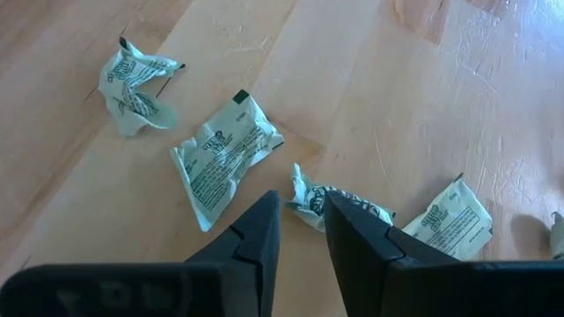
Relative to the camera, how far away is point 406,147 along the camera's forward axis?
14.5 cm

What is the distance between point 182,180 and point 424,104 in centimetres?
12.9

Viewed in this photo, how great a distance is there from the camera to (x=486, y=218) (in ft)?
0.456

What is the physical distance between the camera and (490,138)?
159 mm

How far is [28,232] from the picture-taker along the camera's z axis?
10.1cm

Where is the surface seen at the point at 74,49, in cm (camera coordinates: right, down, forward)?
(-9.0, -4.7, 12.3)

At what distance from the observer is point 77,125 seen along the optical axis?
0.114m

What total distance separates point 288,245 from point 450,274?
0.080 metres

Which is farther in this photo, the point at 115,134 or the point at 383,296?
the point at 115,134

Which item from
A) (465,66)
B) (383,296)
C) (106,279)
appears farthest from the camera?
(465,66)

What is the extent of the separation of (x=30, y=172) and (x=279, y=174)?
95mm

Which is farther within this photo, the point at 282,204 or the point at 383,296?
the point at 282,204

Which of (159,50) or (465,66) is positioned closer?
(159,50)

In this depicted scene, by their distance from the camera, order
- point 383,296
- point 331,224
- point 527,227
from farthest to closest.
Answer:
point 527,227 → point 331,224 → point 383,296

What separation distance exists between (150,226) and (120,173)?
0.079 feet

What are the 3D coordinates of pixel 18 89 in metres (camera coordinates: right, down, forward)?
(-0.105, -0.027, 0.113)

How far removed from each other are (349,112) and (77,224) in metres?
0.124

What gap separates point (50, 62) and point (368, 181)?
0.483 feet

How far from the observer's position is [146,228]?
0.109 m

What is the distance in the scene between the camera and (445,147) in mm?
150

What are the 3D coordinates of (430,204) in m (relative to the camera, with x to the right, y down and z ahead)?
(0.070, 0.022, 0.135)

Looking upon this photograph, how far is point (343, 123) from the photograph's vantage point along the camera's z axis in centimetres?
14.1

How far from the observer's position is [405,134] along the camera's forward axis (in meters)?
0.147
